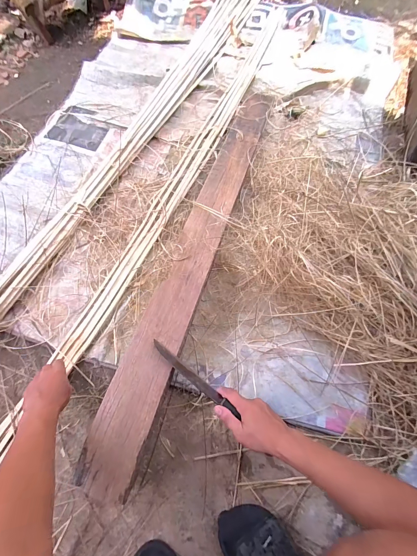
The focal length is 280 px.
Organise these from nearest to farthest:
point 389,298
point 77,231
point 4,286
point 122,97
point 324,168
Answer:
point 389,298 < point 4,286 < point 77,231 < point 324,168 < point 122,97

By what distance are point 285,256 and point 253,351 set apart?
9.90 inches

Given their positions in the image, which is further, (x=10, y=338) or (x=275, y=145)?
(x=275, y=145)

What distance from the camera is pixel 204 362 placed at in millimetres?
670

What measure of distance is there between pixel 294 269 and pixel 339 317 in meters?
0.158

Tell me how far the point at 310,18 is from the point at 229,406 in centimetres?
162.8

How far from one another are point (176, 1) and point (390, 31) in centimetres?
100.6

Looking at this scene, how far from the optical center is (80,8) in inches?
53.73

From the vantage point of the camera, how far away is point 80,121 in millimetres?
1076

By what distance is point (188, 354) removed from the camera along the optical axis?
0.682 m

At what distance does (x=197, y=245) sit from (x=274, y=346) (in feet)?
1.037

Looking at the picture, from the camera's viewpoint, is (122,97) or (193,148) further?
(122,97)

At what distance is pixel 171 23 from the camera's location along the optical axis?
1.277m

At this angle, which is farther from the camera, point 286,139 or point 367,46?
point 367,46

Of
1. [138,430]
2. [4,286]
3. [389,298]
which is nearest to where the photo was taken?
[138,430]

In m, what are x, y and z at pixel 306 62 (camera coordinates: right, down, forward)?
(0.416, -0.911, 1.198)

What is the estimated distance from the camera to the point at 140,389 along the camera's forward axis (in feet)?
1.829

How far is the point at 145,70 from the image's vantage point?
1.196 meters

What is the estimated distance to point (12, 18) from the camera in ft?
4.341

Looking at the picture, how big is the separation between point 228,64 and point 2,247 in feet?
3.733

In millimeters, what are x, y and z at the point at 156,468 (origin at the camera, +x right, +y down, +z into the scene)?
(-105, 385, 573)

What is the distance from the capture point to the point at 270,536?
494 millimetres

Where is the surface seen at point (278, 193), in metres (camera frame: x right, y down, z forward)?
(0.217, -0.259, 0.875)
